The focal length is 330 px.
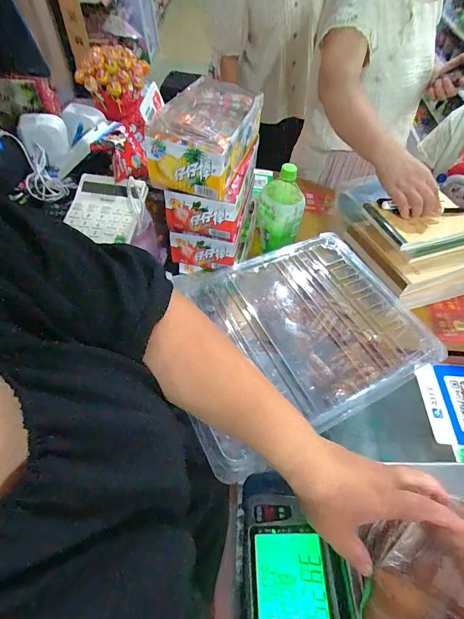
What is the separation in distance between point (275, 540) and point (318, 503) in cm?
18.1

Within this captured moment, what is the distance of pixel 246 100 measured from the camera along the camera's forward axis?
0.60 m

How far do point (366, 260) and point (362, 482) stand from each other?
46.6cm

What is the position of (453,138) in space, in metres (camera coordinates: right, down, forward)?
(0.745, -0.575, 1.086)

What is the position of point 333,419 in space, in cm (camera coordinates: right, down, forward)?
(14.3, 15.5, 45.6)

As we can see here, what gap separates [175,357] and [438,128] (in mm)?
1255

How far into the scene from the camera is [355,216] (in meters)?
0.73

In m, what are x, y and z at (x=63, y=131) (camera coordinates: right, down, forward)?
(-0.351, -0.370, 0.686)

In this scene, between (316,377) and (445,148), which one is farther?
(445,148)

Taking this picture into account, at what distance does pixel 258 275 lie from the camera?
601mm

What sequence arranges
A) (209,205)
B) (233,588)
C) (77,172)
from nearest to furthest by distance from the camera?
(233,588) → (209,205) → (77,172)

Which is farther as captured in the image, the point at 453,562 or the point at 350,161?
the point at 350,161

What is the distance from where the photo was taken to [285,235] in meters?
0.70

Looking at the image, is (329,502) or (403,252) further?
(403,252)

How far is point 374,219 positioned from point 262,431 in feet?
1.79

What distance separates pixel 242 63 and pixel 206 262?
1130mm

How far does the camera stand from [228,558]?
0.45 metres

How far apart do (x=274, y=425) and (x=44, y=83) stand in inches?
30.91

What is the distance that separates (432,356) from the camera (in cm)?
50.4

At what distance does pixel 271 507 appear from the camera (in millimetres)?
446

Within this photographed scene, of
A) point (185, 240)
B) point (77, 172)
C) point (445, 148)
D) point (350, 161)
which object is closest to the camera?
point (185, 240)

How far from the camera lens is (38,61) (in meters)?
0.64

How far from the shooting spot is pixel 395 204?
658mm
